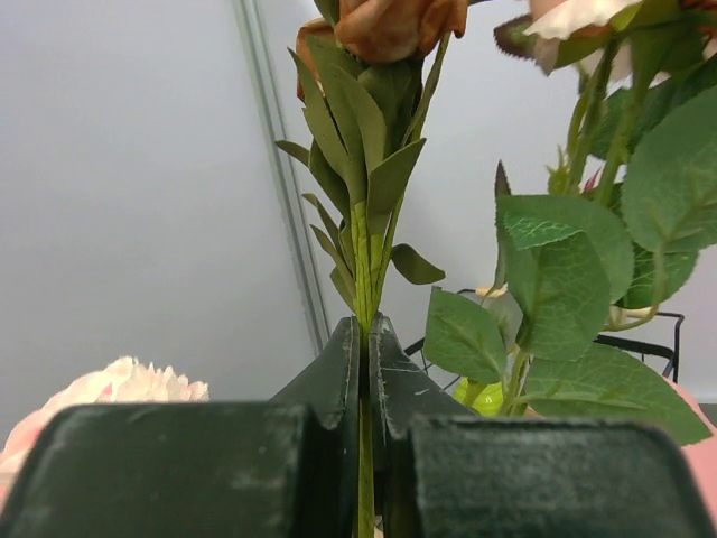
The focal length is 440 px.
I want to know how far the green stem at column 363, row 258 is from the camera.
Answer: 13.5 cm
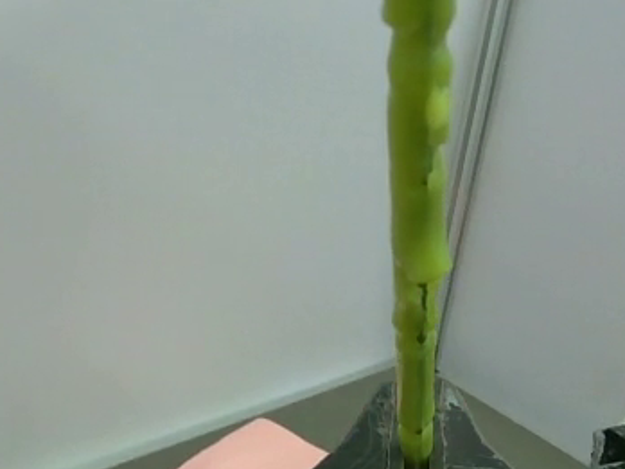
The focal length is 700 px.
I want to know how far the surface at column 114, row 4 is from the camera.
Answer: 61.7 cm
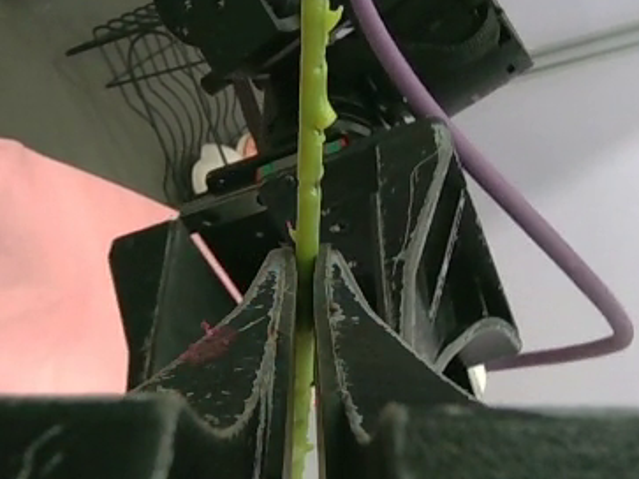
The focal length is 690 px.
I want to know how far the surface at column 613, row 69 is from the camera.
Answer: 93.8 cm
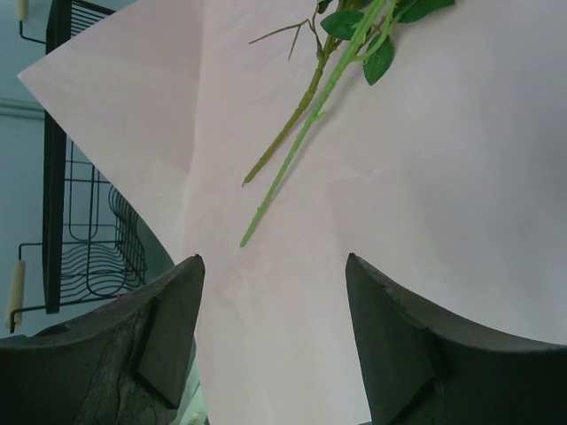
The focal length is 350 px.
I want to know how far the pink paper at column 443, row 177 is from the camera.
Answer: 20.6 cm
